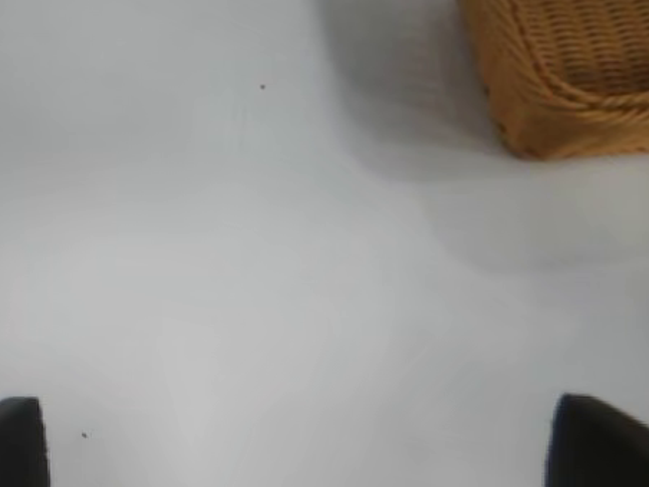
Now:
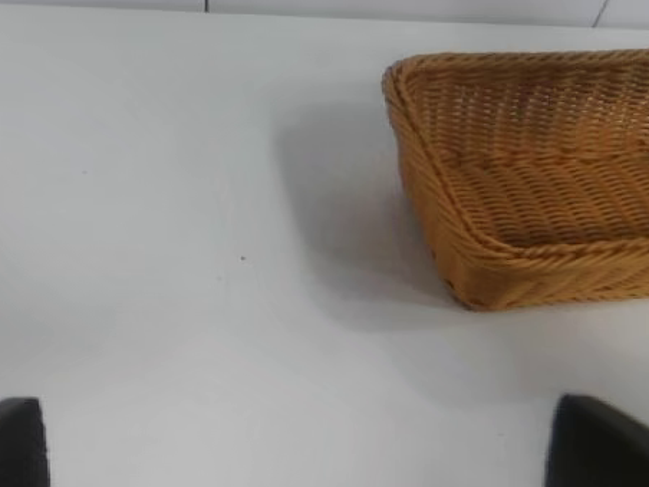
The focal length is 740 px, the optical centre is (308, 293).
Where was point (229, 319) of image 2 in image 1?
[245, 160]
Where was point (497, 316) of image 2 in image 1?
[550, 166]
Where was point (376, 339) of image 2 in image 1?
[412, 189]
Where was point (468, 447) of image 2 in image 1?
[504, 316]
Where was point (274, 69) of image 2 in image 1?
out of view
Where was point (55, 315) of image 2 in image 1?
[47, 147]
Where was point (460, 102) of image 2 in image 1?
out of view
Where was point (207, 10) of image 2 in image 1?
out of view
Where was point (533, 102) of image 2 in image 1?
out of view
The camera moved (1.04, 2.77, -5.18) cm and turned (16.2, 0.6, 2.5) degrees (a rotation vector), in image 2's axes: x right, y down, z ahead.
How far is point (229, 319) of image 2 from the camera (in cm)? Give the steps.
In image 1: (245, 160)
Lens distortion: small
With the camera's turn undone = (245, 160) rotated by (-16.2, -0.6, -2.5) degrees = (237, 374)
Shift in y = 374 − 319 = 55 px
Pixels from centre = 374 − 293 = 81 px
Depth = (focal length × move down − pixels from centre × move ahead) ÷ shift = (740 × 2.77 − 81 × (-5.18)) ÷ 55 = (2049.8 − (-419.58)) ÷ 55 = 2469.38 ÷ 55 = 44.9 cm
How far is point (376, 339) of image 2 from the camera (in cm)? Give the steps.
In image 1: (412, 189)
Lens distortion: small
With the camera's turn undone = (412, 189) rotated by (-16.2, -0.6, -2.5) degrees = (404, 395)
Shift in y = 395 − 339 = 56 px
Pixels from centre = 395 − 293 = 102 px
Depth = (focal length × move down − pixels from centre × move ahead) ÷ shift = (740 × 2.77 − 102 × (-5.18)) ÷ 56 = (2049.8 − (-528.36)) ÷ 56 = 2578.16 ÷ 56 = 46.0 cm
